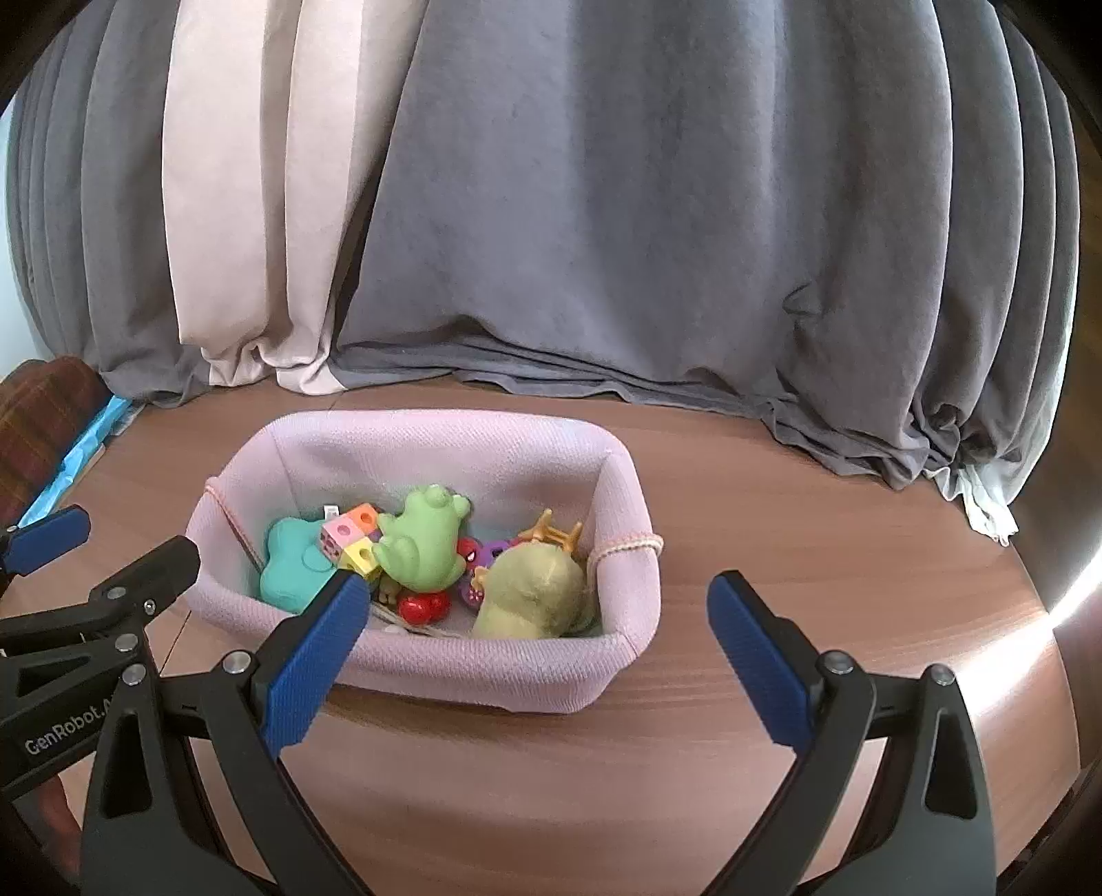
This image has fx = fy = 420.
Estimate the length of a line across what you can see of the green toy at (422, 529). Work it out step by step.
Physical size ≈ 5.9 cm
Edges: (416, 592), (426, 488)
Size in the image = √((426 − 416)² + (592 − 488)²) = 104 px
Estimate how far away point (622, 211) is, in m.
0.38
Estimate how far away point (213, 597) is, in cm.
13.8
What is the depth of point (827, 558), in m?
0.31
